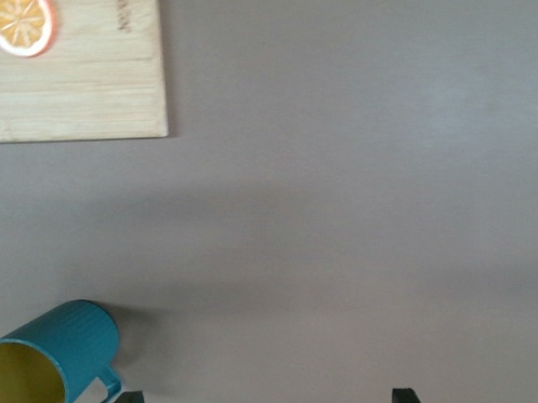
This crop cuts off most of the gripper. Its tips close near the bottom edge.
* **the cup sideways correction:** 227 millimetres left
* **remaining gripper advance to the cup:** 201 millimetres
